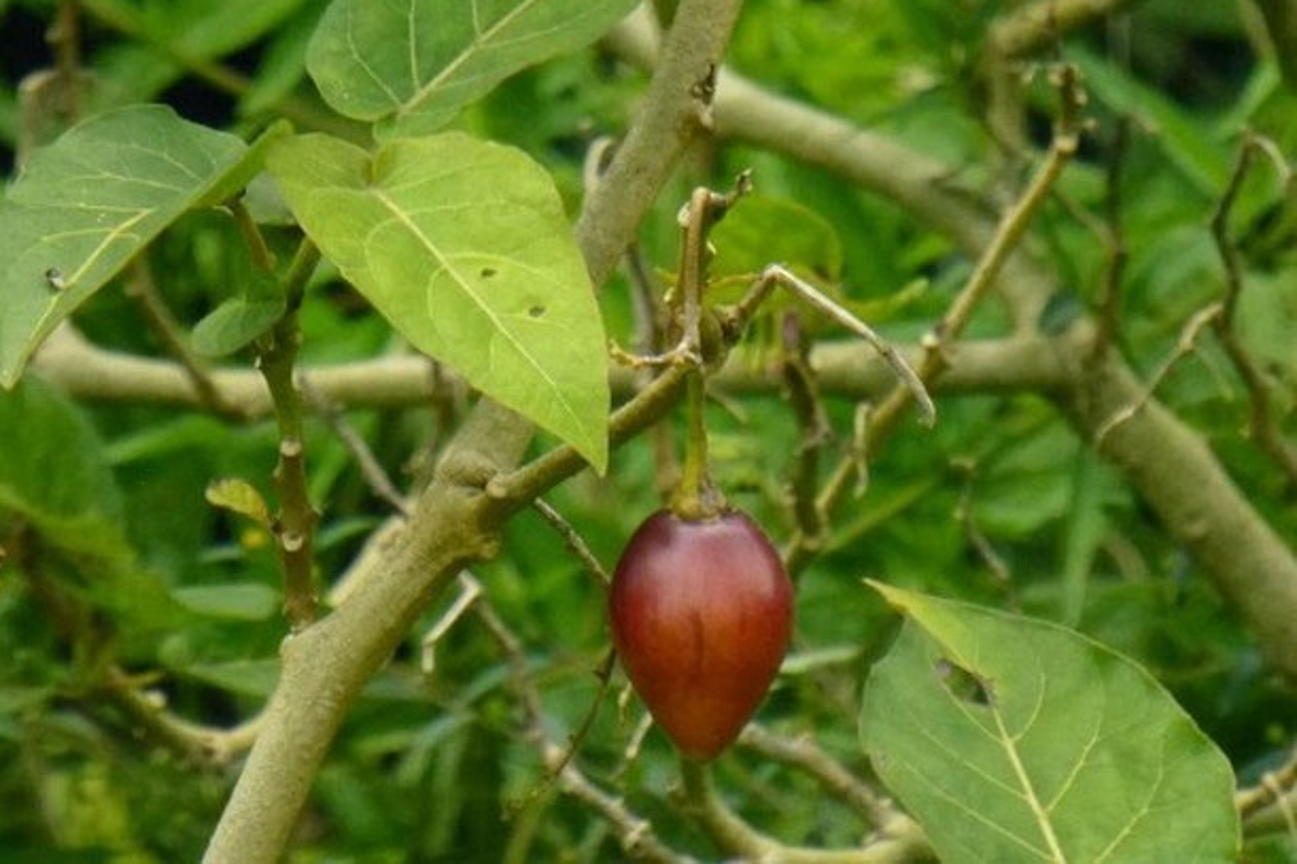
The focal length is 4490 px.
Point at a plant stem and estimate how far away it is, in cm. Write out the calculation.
Pixel: (291, 448)
Opposite edges: (296, 627), (304, 240)
Span in the image = √((304 − 296)² + (627 − 240)²) = 387 px
Actual span ≈ 9.4 cm
Depth = focal length × actual span ÷ span in the image = 4490 × 9.4 ÷ 387 = 109.1 cm
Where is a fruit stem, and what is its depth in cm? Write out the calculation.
Pixel: (697, 459)
Opposite edges: (695, 368), (697, 519)
Span in the image = √((697 − 695)² + (519 − 368)²) = 151 px
Actual span ≈ 3.7 cm
Depth = focal length × actual span ÷ span in the image = 4490 × 3.7 ÷ 151 = 110.0 cm
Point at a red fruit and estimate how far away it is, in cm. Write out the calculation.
Pixel: (701, 625)
Opposite edges: (697, 521), (703, 758)
Span in the image = √((703 − 697)² + (758 − 521)²) = 237 px
Actual span ≈ 5.8 cm
Depth = focal length × actual span ÷ span in the image = 4490 × 5.8 ÷ 237 = 109.9 cm
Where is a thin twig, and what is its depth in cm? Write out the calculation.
Pixel: (958, 308)
Opposite edges: (792, 567), (1081, 92)
Span in the image = √((1081 − 792)² + (567 − 92)²) = 556 px
Actual span ≈ 17.3 cm
Depth = focal length × actual span ÷ span in the image = 4490 × 17.3 ÷ 556 = 139.7 cm
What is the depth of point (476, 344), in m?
0.99
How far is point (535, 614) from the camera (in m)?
1.81
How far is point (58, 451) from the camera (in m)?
1.56
